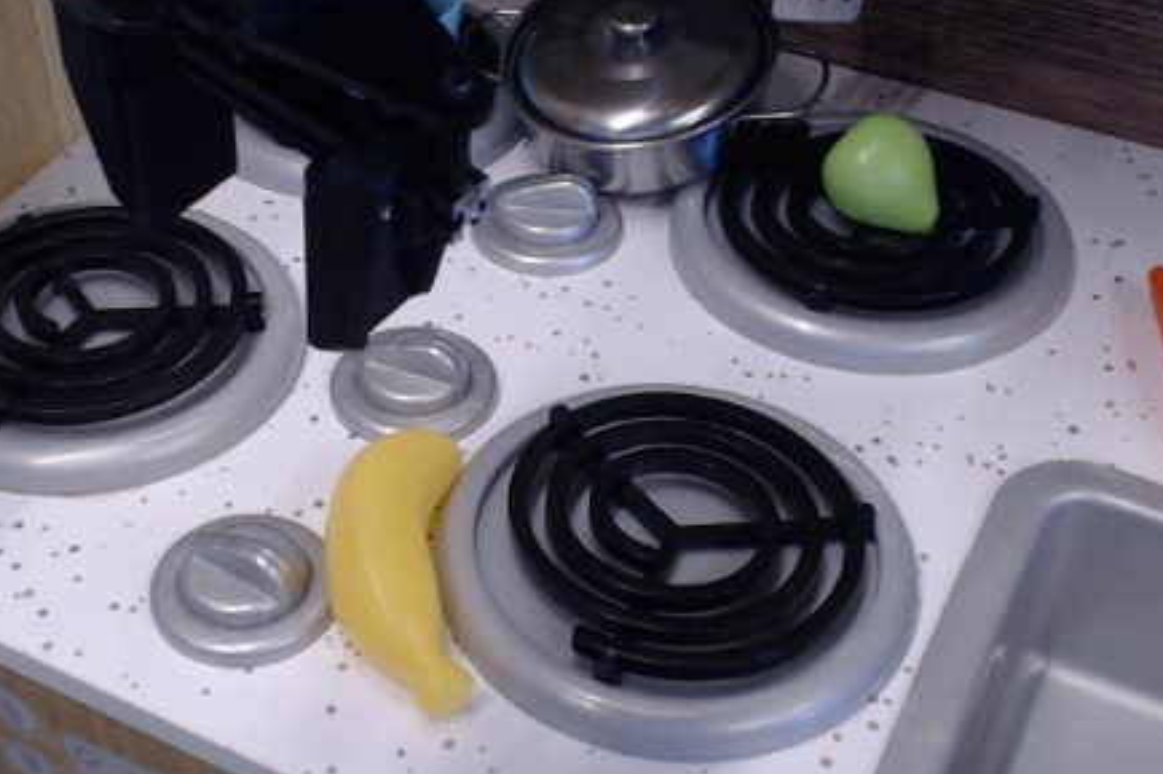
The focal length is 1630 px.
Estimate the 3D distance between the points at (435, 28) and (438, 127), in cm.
2.2
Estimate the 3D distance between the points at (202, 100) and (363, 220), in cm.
7.1
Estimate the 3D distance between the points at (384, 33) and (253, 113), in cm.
3.5
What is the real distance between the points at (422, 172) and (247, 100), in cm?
3.9
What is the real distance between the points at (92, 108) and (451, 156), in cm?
8.3
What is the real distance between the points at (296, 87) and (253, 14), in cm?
2.4
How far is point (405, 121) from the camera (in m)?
0.27
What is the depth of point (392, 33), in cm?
26.8
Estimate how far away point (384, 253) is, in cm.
28.3
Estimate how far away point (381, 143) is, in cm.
27.0
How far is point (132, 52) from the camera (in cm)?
30.2
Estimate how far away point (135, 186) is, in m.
0.32
